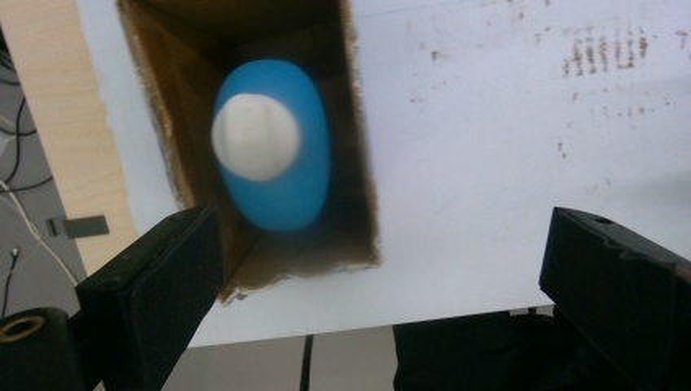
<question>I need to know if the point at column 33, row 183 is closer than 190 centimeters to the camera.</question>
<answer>yes</answer>
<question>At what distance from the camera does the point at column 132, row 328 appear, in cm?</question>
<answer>6 centimeters</answer>
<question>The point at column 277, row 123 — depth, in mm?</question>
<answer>132 millimeters</answer>
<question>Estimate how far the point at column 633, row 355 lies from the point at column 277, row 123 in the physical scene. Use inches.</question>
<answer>5 inches</answer>
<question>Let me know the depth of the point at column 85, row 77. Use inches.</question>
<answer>13 inches</answer>
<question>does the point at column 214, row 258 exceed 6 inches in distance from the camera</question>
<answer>no</answer>
